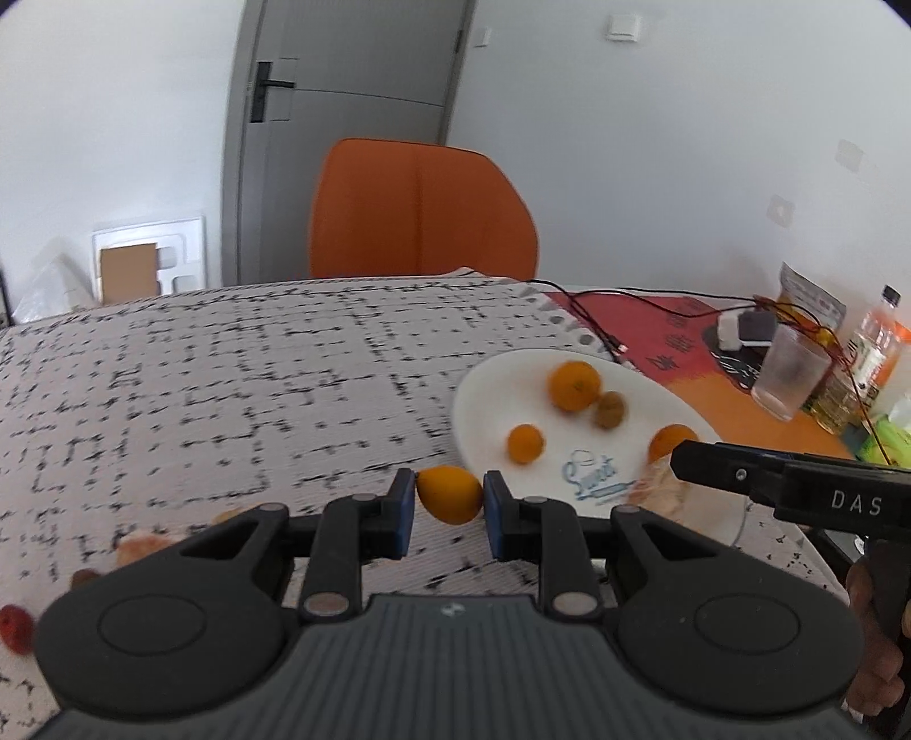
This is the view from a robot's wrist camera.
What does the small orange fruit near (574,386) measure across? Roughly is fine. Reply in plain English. Width-wise, the small orange fruit near (574,386) comes in at 0.04 m.
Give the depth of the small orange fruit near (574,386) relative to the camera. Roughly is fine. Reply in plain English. From where the picture was taken, the small orange fruit near (574,386) is about 0.30 m away.
